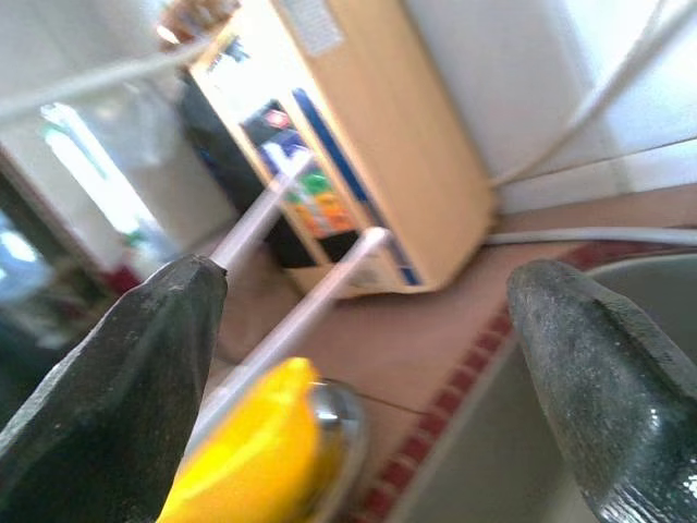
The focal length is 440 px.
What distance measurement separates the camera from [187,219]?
0.495 m

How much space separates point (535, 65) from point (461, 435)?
0.987ft

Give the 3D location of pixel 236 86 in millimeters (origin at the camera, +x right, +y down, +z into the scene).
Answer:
(-96, -146, 380)

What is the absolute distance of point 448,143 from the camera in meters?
0.396

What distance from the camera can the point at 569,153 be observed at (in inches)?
15.17

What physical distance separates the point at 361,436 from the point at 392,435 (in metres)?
0.027

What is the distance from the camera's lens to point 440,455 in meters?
0.274

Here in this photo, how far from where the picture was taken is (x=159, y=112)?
0.486 m

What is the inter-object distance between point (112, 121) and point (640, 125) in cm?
49.9

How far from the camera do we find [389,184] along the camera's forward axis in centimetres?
35.0

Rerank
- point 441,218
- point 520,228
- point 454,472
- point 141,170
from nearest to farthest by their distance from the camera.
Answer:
point 454,472 → point 441,218 → point 520,228 → point 141,170

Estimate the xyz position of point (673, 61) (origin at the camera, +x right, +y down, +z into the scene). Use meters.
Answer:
(0.226, -0.133, 0.300)

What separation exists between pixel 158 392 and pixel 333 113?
0.291m

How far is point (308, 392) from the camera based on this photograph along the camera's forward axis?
0.966ft

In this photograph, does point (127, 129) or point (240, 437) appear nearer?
point (240, 437)

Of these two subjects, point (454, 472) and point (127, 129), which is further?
point (127, 129)

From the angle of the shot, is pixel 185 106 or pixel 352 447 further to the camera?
pixel 185 106

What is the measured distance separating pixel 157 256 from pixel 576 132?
504mm

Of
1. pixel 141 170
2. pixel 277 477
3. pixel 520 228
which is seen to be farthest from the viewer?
pixel 141 170

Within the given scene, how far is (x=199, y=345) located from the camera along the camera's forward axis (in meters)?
0.081

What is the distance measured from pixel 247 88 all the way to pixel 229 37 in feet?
0.134

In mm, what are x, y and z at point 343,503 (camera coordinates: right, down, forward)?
(-2, 137, 236)

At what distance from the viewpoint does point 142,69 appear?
386mm
